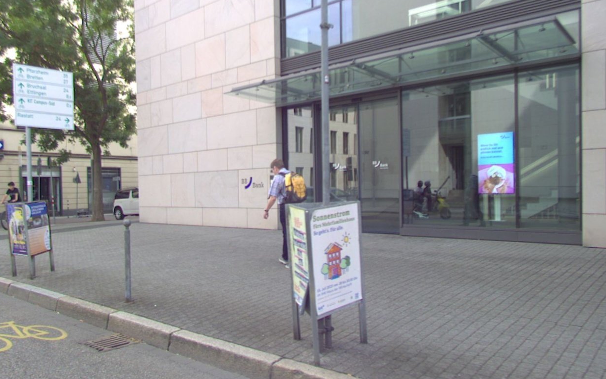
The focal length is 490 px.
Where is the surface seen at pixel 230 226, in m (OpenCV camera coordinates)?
(-2.21, 1.08, 14.66)

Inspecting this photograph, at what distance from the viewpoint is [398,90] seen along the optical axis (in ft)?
37.9

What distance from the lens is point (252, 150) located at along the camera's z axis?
46.1 ft

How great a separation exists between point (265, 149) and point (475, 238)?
5.95 meters

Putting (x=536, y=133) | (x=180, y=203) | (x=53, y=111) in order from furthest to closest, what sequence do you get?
(x=536, y=133), (x=180, y=203), (x=53, y=111)

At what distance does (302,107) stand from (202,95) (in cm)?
396

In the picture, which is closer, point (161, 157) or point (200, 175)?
point (200, 175)

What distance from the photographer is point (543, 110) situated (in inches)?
1015

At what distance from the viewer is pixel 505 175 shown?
27064 mm

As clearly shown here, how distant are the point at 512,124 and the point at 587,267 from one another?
68.4ft

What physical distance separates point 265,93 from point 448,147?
62.7 feet

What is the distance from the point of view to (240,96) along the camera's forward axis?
47.3ft

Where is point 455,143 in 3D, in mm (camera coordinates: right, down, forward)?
(8939, -2640, 30028)

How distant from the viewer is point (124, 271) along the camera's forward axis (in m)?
7.95

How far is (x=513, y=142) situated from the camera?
26752 millimetres

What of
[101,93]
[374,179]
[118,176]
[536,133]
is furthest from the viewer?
[118,176]

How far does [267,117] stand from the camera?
44.8ft

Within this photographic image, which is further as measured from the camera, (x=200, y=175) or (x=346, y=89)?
(x=200, y=175)

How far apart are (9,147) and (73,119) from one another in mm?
25914

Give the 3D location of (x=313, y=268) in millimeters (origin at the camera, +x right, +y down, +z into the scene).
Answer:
(148, 1234, 7853)

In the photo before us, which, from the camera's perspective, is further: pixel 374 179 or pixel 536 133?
pixel 374 179

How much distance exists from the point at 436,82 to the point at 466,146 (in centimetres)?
2021

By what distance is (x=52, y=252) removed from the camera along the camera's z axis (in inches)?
325
